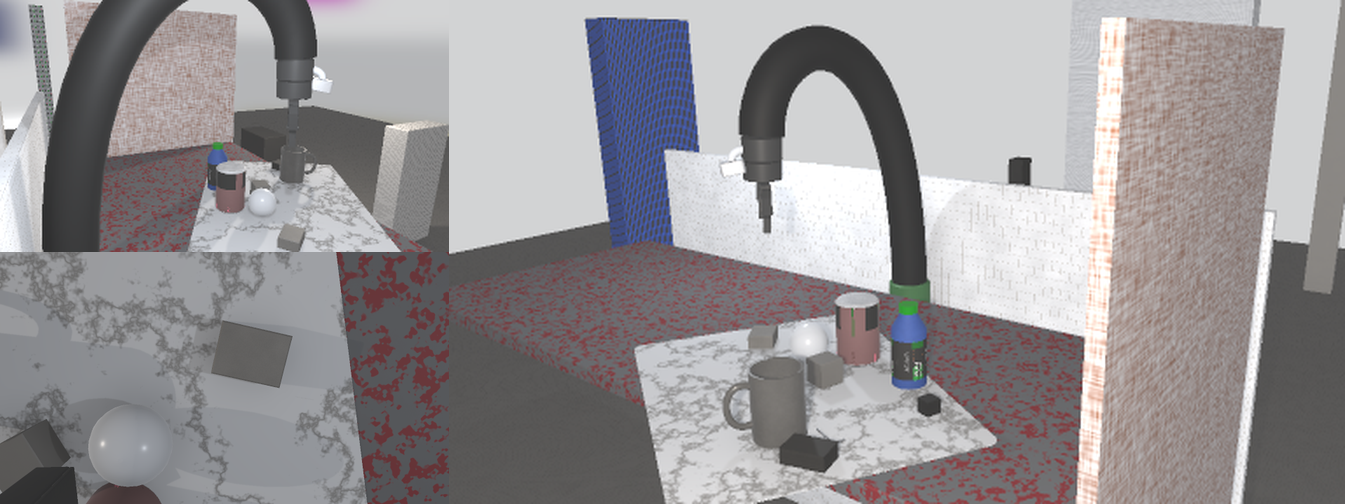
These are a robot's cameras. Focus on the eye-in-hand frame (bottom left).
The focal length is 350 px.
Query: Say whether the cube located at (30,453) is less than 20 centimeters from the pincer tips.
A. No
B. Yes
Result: A
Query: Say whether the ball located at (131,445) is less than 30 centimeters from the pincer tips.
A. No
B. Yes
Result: B
